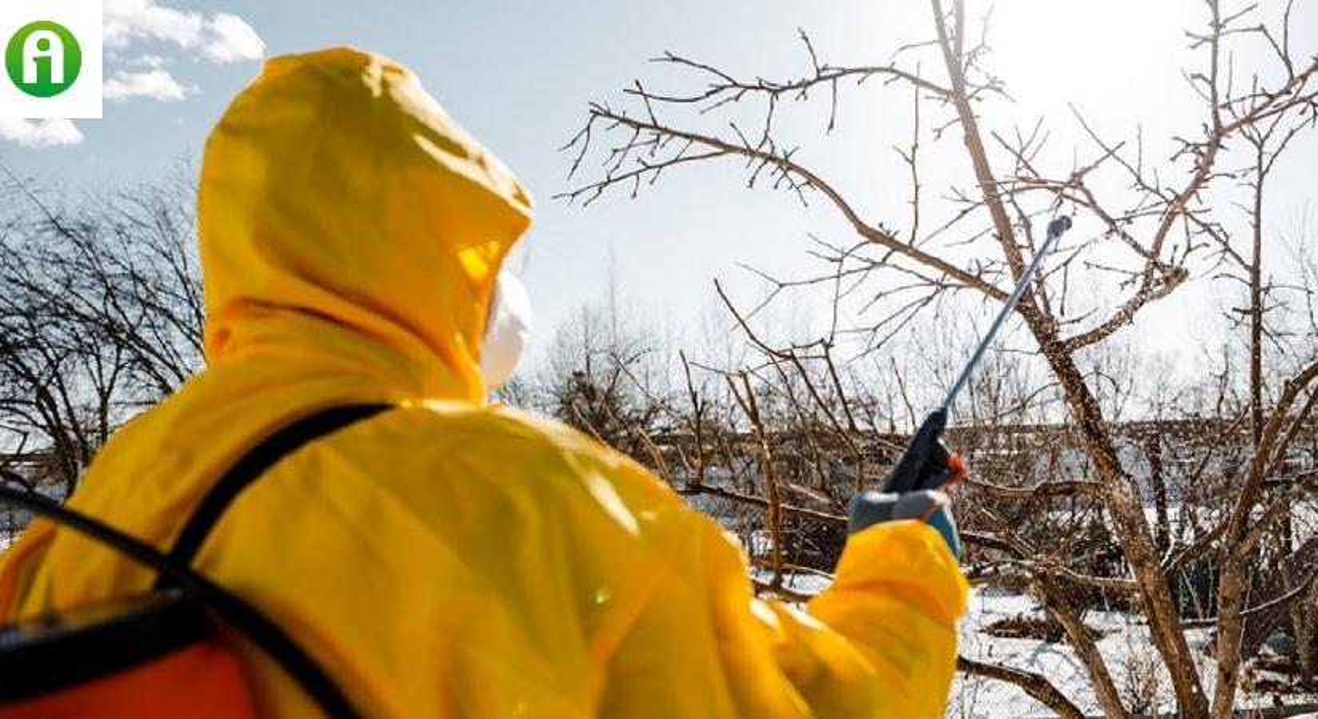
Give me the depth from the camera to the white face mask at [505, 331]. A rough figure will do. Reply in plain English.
In this image, the depth of the white face mask at [505, 331] is roughly 50 inches.
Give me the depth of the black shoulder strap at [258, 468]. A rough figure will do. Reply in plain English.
In this image, the depth of the black shoulder strap at [258, 468] is roughly 40 inches.
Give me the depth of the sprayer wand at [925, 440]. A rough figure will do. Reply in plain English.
In this image, the depth of the sprayer wand at [925, 440] is roughly 63 inches.
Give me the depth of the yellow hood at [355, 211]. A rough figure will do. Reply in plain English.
In this image, the depth of the yellow hood at [355, 211] is roughly 44 inches.
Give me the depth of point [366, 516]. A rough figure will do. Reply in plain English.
In this image, the depth of point [366, 516] is roughly 39 inches.
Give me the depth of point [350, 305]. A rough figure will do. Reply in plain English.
In this image, the depth of point [350, 305] is roughly 44 inches.
